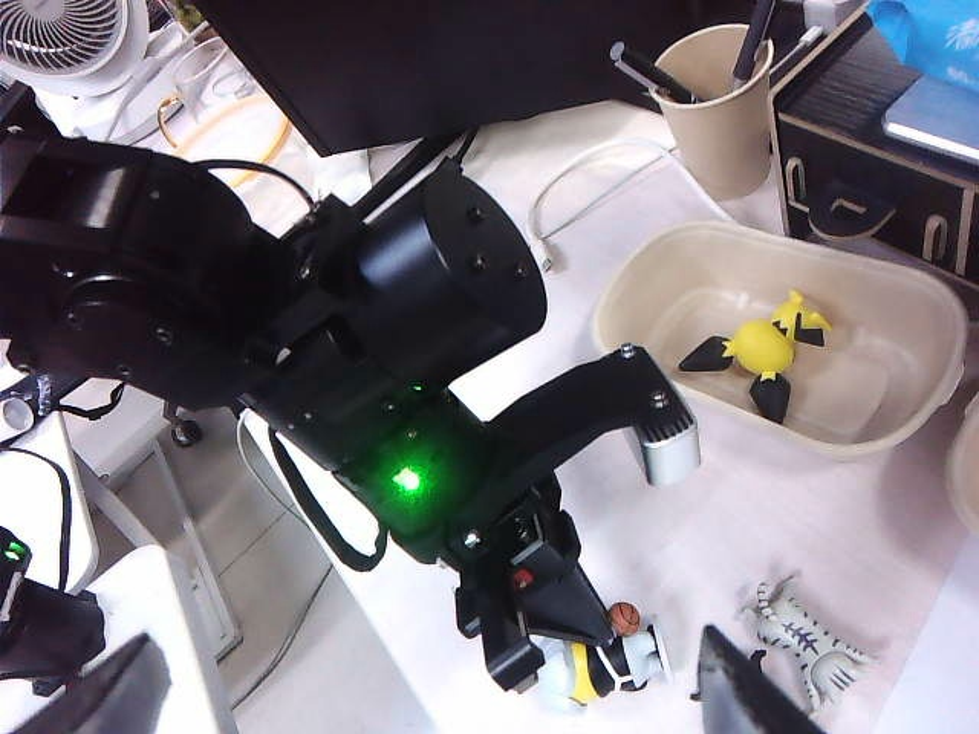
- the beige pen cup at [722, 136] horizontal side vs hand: right
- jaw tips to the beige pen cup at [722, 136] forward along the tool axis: 0.392 meters
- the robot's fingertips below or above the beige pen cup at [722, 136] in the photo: below
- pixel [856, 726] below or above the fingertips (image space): below
